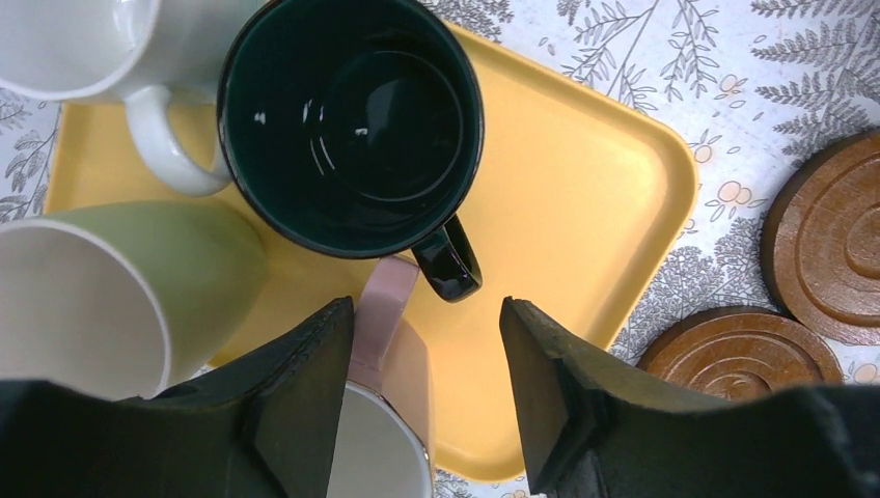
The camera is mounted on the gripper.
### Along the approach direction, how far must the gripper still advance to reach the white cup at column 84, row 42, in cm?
11.2 cm

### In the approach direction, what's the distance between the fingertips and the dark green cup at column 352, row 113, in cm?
9.1 cm

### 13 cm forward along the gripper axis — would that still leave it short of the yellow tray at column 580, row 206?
No

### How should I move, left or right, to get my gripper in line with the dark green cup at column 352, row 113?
Left

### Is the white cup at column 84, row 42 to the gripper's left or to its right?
Left

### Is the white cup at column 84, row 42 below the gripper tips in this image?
No

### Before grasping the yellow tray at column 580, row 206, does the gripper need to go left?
No

